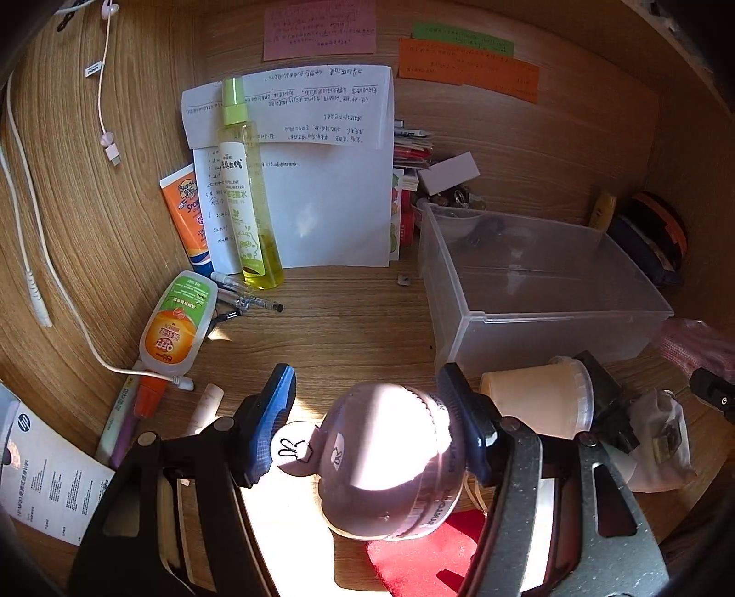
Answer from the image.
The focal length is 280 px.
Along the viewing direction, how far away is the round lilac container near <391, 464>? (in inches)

~2.7 in

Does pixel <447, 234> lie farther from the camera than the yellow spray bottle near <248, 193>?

yes

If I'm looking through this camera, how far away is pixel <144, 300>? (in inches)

~8.3 in

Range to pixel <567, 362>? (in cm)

~14.4 cm

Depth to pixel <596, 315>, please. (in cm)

~15.5 cm

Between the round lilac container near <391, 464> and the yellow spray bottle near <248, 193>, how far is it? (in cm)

~23.3 cm

